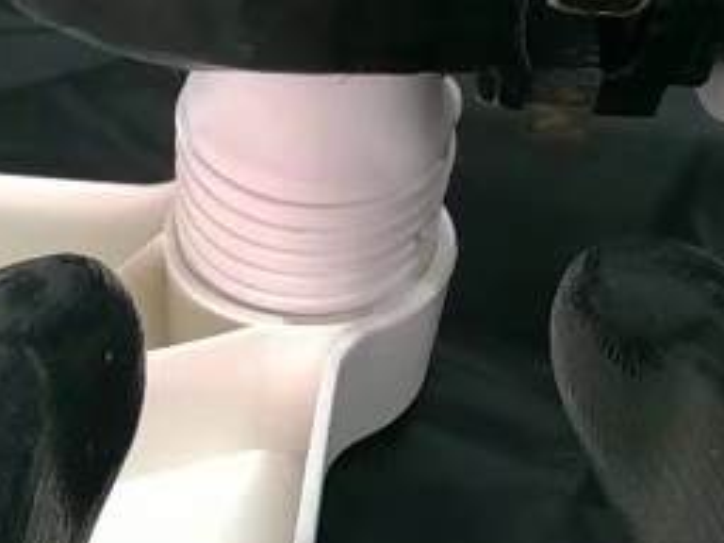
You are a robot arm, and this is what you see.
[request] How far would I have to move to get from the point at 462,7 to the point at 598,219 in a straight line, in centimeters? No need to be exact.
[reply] The straight-line distance between the point at 462,7 and the point at 598,219 is 17 cm.
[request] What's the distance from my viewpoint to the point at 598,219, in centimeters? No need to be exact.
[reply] Relative to the camera, the point at 598,219 sits at a depth of 30 cm.
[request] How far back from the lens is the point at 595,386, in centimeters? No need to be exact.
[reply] The point at 595,386 is at a depth of 10 cm.
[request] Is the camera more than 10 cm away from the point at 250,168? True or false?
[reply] true
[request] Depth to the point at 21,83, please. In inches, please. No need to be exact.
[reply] The distance from the camera to the point at 21,83 is 12 in.
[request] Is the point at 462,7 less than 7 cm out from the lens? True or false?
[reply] false
